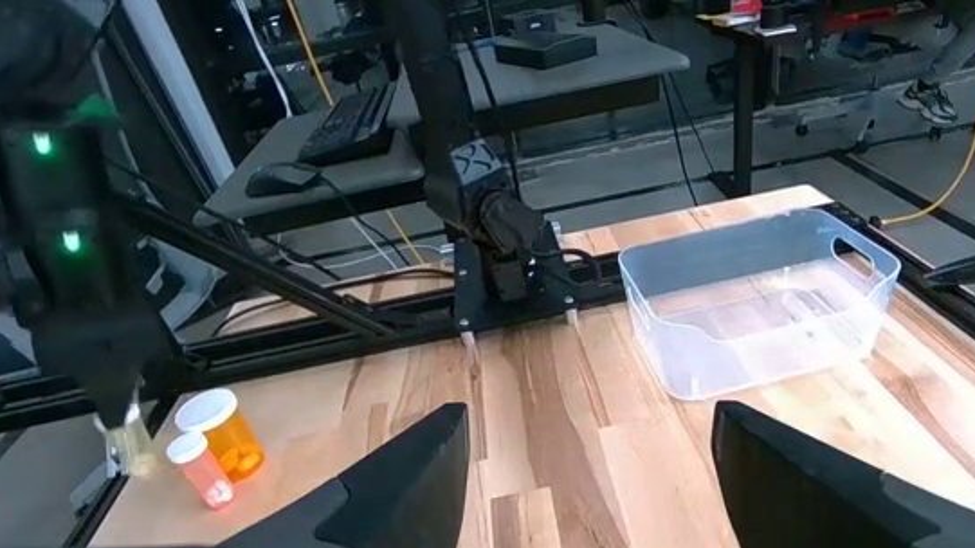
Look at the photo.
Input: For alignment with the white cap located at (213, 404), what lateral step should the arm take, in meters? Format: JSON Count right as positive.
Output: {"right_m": -0.270}
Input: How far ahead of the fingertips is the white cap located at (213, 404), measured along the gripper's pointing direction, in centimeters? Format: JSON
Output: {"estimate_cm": 30.8}
